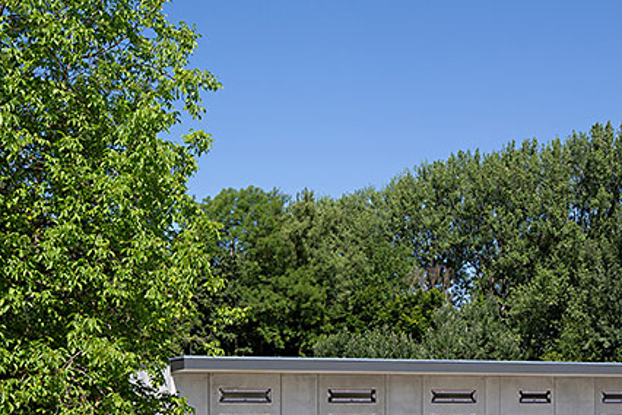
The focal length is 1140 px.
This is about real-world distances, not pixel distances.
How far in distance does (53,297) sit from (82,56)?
3.94 m

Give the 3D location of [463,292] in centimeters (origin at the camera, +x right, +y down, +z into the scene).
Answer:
(852, 478, 6650)

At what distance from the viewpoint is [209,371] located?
93.8ft

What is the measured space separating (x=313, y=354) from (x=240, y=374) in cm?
3159

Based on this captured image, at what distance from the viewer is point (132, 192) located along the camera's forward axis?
16716 mm

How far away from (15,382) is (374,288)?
158 ft

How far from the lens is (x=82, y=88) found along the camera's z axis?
17.7m

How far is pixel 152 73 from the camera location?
1831 centimetres

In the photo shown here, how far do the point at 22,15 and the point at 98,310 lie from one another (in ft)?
15.3

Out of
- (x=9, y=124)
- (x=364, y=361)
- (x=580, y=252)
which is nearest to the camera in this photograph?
(x=9, y=124)

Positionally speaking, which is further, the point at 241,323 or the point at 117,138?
the point at 241,323

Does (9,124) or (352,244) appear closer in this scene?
(9,124)

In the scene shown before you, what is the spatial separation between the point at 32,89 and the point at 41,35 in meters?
1.00

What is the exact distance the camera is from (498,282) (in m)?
63.3

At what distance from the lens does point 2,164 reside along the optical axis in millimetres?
17484

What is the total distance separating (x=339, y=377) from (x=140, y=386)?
496 inches

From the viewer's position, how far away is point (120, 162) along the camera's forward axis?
16.6m

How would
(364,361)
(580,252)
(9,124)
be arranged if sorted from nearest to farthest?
(9,124) → (364,361) → (580,252)

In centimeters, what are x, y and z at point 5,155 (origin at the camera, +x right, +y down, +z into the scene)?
(-470, -79, 1722)

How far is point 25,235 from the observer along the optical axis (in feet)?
54.5

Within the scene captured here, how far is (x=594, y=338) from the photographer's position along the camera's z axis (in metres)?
56.0

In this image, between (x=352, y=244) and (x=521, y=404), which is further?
(x=352, y=244)

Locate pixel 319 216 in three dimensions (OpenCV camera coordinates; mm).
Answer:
(417, 527, 66098)
